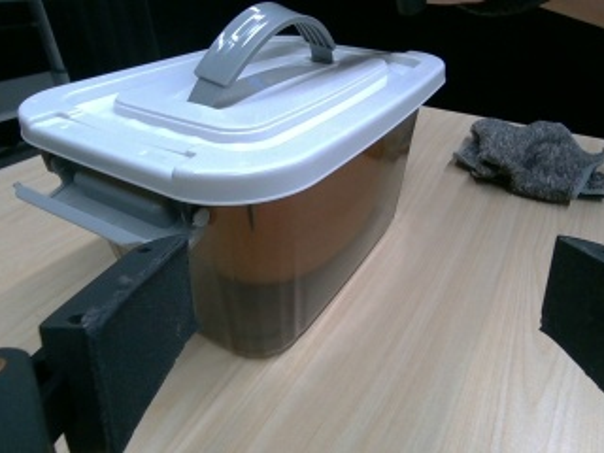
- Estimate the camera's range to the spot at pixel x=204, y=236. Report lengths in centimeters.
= 18.6
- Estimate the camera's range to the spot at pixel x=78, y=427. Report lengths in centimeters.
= 6.3
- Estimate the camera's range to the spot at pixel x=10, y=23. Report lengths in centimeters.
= 180.8
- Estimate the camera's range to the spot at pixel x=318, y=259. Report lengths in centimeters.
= 23.3
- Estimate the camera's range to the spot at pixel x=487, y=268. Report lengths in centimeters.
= 30.1
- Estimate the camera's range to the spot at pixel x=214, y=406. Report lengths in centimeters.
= 22.1
